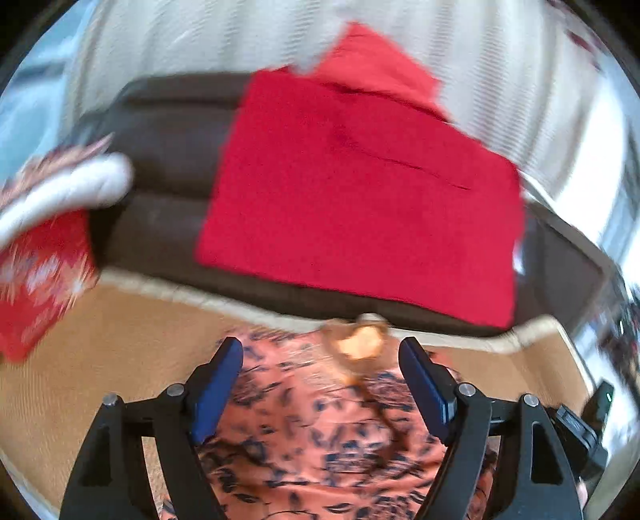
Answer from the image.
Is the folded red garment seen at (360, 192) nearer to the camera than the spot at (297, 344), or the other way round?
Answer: The spot at (297, 344), by the look of it.
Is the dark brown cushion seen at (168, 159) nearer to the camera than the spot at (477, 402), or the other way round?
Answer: The spot at (477, 402), by the look of it.
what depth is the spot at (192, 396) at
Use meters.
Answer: About 0.070 m from the camera.
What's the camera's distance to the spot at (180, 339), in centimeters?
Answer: The spot at (180, 339) sits about 31.8 cm away.
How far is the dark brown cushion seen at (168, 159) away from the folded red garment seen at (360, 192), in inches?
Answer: Straight line: 16.7 in.
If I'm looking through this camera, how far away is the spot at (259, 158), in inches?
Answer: The camera is 17.0 in from the spot at (259, 158).
